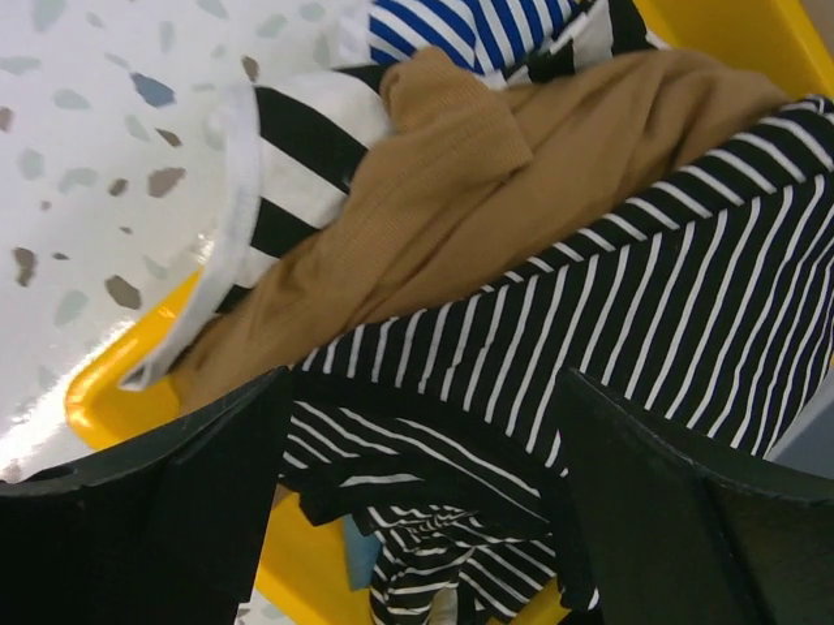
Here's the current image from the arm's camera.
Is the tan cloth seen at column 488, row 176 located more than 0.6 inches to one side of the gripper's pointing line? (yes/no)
Yes.
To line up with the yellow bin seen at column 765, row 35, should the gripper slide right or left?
right
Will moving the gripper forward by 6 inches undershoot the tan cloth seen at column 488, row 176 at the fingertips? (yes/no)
No.
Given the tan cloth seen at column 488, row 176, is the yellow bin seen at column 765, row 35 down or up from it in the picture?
up
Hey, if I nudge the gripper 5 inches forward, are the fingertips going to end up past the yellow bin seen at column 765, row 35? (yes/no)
No.
